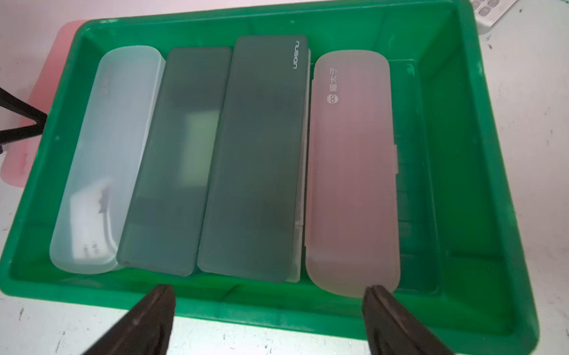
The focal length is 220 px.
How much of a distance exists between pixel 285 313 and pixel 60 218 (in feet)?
0.721

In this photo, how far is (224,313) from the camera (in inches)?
5.98

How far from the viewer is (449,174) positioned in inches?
7.43

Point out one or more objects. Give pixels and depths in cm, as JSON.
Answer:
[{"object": "pale pink case", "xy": [352, 166], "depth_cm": 20.9}, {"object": "frosted white plastic case", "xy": [108, 152], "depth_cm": 21.3}, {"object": "wider dark grey case", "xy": [254, 159], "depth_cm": 19.2}]

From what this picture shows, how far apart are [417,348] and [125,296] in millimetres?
181

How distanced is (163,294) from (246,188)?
0.361 ft

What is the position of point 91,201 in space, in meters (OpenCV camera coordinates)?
(-0.180, 0.020, 0.202)

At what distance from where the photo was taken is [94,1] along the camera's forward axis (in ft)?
1.051

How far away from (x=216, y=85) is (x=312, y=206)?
14.2cm

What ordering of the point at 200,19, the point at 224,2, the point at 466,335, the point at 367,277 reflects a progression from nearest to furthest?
the point at 466,335 → the point at 367,277 → the point at 200,19 → the point at 224,2

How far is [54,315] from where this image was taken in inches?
8.55

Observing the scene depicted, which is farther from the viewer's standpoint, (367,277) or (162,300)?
(367,277)

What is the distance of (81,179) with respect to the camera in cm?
20.9

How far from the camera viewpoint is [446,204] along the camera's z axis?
7.50 inches

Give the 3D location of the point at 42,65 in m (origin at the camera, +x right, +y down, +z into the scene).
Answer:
(-0.340, -0.147, 0.297)

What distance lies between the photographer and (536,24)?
25.3cm

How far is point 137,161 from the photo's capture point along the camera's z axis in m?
0.210

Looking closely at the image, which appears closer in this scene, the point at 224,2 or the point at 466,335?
the point at 466,335
